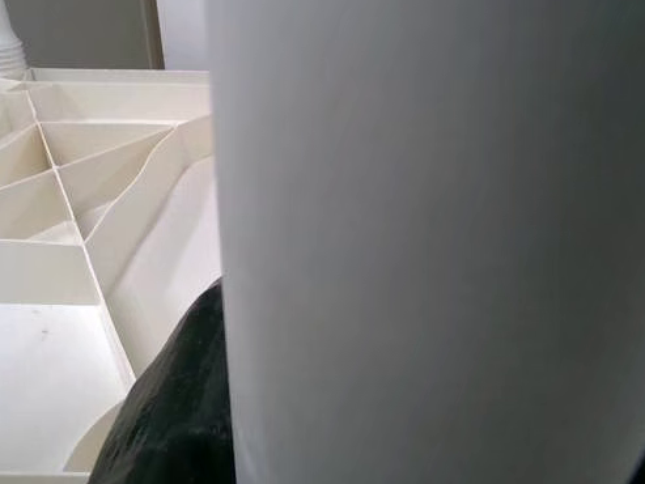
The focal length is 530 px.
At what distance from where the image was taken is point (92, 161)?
1.105 ft

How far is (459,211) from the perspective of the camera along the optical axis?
0.142 feet

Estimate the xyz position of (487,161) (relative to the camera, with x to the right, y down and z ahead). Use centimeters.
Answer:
(1.3, -0.6, 4.1)

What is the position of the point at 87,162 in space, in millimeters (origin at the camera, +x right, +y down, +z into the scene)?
(-150, -50, 335)

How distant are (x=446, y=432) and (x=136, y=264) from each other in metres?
0.238

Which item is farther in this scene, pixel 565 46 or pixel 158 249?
pixel 158 249

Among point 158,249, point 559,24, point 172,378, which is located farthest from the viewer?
point 158,249

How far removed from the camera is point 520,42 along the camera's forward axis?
3.7cm

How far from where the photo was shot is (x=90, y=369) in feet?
0.680

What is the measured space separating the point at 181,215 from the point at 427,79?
0.940 feet

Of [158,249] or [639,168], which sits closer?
[639,168]

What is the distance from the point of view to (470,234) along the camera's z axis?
4.4cm

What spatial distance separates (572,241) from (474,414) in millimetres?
21

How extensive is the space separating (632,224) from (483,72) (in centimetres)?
1.8

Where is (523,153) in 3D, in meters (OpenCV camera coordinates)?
(0.016, -0.007, 0.041)

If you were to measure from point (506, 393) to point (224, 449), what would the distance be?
0.102ft

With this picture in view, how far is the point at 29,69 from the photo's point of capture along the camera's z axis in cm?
48.7

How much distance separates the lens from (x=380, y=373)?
0.052 metres

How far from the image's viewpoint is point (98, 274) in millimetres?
252

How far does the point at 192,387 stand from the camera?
6.2 centimetres

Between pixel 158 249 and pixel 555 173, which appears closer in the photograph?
pixel 555 173

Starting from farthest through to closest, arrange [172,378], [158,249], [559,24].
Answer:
[158,249], [172,378], [559,24]
